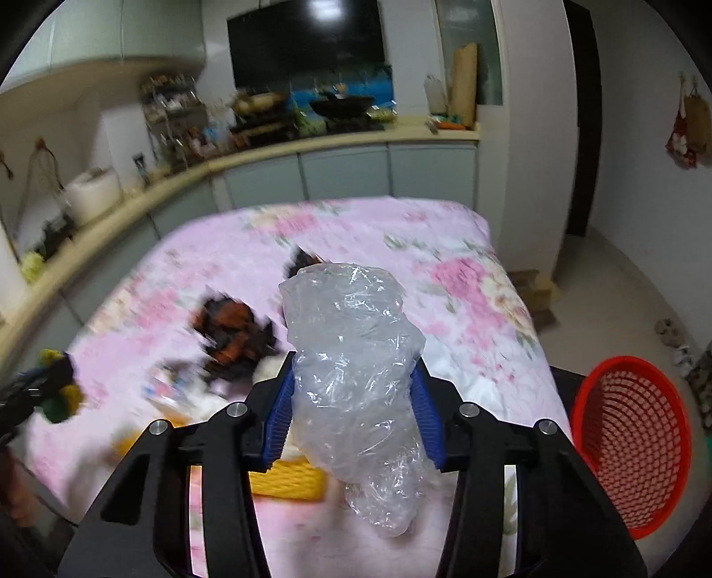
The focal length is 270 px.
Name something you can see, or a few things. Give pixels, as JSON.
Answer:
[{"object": "crumpled clear plastic bag", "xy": [356, 378]}, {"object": "red mesh basket", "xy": [631, 439]}]

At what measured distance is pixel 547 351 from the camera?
3.075ft

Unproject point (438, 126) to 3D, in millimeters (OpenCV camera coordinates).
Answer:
(362, -704, 970)

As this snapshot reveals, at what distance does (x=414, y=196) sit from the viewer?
1.103 m

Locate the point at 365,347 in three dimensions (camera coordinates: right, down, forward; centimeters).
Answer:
(0.5, 2.0, 10.0)

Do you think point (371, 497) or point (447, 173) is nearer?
point (371, 497)

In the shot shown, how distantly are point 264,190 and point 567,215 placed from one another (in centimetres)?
127.9

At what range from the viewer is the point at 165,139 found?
40.56 inches

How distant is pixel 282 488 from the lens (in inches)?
5.15

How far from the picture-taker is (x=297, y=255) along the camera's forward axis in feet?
0.815

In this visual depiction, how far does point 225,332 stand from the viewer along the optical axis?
213 millimetres

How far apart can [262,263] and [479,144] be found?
39.74 inches

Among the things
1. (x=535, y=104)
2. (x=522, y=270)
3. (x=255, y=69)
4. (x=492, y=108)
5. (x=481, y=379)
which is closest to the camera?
(x=481, y=379)

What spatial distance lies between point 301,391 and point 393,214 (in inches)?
16.35

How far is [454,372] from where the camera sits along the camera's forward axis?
16.2 centimetres

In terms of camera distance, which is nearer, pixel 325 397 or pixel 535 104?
pixel 325 397

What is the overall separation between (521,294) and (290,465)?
1012 millimetres

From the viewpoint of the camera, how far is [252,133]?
105.6cm
